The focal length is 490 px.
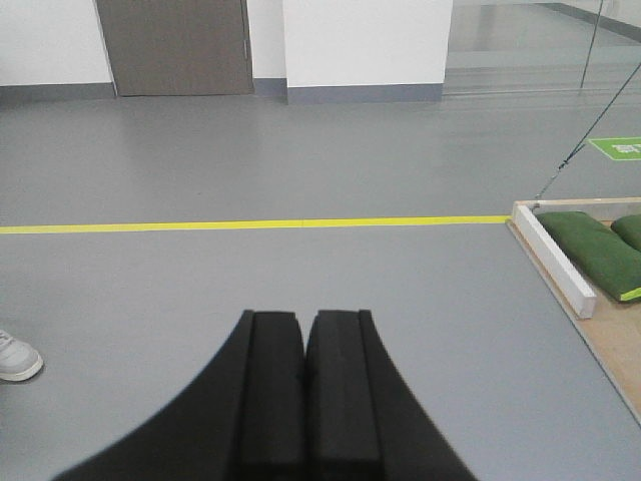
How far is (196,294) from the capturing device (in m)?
1.519

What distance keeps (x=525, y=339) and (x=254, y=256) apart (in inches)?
33.81

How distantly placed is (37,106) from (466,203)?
2.734m

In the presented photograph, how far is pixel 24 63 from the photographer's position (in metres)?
3.182

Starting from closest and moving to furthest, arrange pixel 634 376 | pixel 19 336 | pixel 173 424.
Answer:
1. pixel 173 424
2. pixel 634 376
3. pixel 19 336

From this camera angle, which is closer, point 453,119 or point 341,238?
point 341,238

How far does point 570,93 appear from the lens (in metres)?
3.040

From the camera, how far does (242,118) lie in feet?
9.456

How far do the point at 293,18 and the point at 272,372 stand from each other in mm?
2947

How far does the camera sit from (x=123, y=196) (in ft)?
6.860

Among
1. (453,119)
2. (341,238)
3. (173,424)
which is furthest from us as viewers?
(453,119)

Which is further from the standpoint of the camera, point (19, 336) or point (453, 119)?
point (453, 119)

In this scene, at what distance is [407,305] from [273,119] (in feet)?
5.557

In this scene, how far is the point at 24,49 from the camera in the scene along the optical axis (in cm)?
313.8

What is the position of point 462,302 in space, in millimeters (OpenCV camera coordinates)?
(448, 245, 1444)

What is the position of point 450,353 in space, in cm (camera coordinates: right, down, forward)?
(36.6, 34.8, 127.8)

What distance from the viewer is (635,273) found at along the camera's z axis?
138.1cm

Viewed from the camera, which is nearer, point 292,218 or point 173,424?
point 173,424

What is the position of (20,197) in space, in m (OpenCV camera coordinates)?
(-1.213, -0.084, 2.114)

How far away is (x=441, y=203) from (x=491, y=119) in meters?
1.024

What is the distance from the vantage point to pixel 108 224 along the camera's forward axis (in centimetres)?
190.3

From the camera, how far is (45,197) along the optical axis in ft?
6.911

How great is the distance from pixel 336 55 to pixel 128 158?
1325mm
